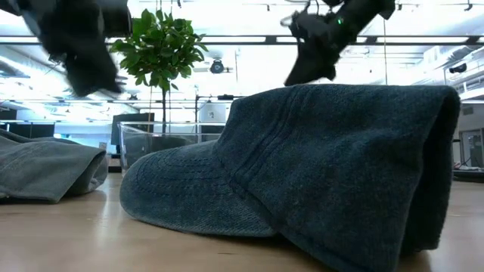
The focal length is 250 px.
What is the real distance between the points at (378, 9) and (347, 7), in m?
0.053
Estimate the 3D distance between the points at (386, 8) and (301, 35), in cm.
14.5
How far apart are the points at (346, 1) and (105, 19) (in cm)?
37.7
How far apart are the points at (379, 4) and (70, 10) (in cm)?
44.1
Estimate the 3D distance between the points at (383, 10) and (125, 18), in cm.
41.4
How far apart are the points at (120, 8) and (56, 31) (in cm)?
9.7
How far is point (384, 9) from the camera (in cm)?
41.8
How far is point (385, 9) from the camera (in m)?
0.417
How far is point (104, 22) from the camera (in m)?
0.324
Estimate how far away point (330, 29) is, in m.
0.357
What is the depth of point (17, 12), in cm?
33.7
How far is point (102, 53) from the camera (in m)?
0.263
